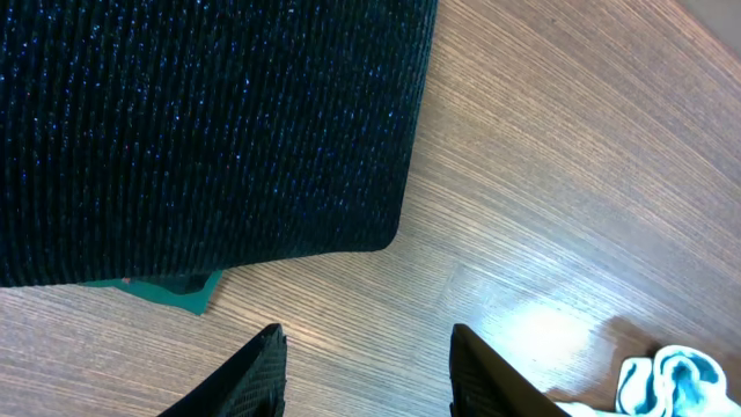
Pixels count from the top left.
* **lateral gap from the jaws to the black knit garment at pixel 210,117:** 0.04 m left
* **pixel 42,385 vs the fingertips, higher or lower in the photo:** lower
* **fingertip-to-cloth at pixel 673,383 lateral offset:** 0.28 m right
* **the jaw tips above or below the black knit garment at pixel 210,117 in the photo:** below
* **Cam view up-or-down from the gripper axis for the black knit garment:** up
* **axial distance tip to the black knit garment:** 0.03 m
